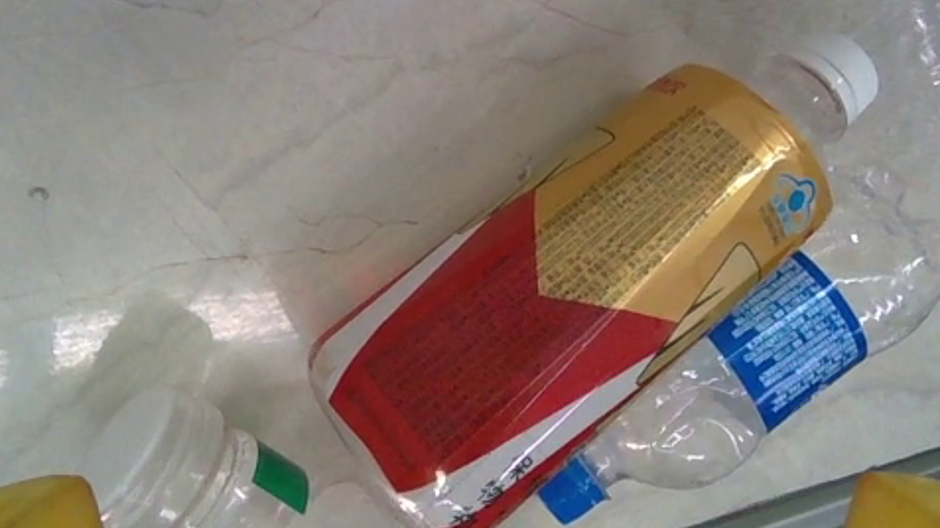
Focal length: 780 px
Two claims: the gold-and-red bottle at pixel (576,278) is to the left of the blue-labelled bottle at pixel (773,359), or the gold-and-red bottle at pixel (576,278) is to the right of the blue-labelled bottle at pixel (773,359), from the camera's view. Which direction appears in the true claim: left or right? left
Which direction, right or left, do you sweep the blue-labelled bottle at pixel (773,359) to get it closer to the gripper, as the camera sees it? left
